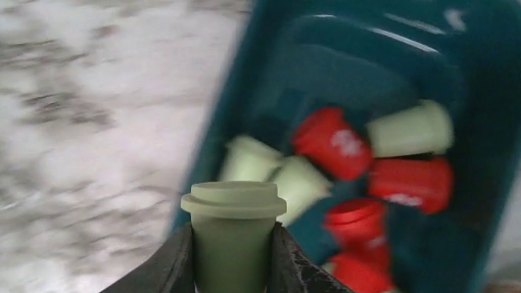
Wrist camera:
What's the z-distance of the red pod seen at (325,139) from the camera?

Looks like 245 millimeters.

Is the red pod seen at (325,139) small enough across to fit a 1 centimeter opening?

nope

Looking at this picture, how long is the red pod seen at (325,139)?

48 millimeters.

